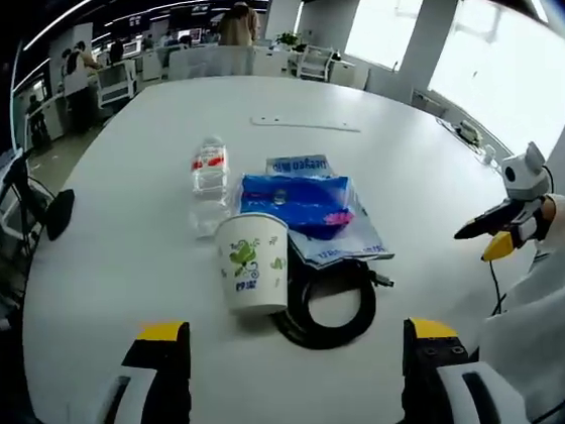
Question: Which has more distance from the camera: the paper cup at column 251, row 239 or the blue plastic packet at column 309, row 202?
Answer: the blue plastic packet

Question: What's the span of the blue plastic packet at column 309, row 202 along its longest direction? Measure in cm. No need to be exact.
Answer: 13 cm

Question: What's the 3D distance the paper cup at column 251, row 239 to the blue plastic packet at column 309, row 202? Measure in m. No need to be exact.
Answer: 0.11 m

